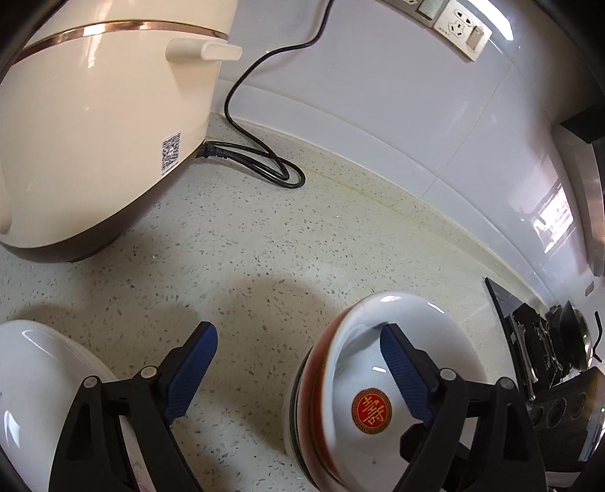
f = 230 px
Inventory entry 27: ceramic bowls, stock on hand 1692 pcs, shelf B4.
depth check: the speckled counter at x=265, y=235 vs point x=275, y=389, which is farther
speckled counter at x=265, y=235
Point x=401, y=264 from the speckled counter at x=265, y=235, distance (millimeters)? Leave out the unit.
175
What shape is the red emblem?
The red emblem is round.
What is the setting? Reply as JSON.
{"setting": "kitchen"}
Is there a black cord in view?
Yes, there is.
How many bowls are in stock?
1692 pcs
